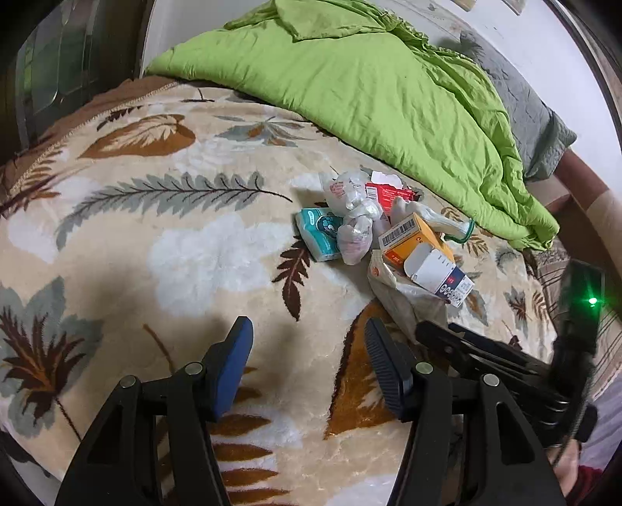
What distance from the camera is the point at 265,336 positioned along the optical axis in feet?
0.510

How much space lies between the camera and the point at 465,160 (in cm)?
52.5

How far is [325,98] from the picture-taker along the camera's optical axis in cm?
40.3

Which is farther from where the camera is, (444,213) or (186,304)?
(444,213)

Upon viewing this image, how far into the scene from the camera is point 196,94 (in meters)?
0.352

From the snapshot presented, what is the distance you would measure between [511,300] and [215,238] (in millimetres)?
533

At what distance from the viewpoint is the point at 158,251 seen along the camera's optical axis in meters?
0.160

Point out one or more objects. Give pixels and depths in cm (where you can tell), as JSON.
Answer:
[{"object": "orange box", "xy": [414, 238], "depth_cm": 19.8}, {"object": "red packet", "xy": [389, 193]}, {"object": "leaf-patterned blanket", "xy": [163, 249], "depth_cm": 16.3}, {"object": "white crumpled bag", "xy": [400, 302], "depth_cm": 19.7}, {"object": "teal tissue pack", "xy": [317, 234], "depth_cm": 21.7}, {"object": "grey pillow", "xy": [533, 113]}]

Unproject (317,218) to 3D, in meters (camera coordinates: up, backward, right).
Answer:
(0.040, -0.230, 0.007)

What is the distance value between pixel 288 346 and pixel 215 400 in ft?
0.310

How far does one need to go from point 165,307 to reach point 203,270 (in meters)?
0.042

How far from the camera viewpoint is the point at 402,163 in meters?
0.452

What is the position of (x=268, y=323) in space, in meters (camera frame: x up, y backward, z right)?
(-0.044, -0.162, -0.029)

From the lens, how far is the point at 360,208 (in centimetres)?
21.5

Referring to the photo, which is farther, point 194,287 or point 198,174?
point 198,174

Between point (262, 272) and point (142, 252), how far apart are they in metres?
0.100

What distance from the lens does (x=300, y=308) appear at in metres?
0.181

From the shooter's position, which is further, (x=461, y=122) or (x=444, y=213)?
(x=461, y=122)
